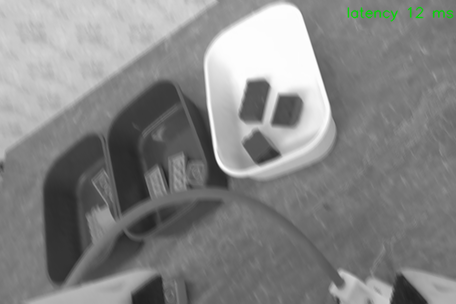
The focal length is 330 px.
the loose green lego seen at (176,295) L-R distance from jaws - 5.3 inches left
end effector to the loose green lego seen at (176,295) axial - 10.0 inches
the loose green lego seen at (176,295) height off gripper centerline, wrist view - 11.3 inches down
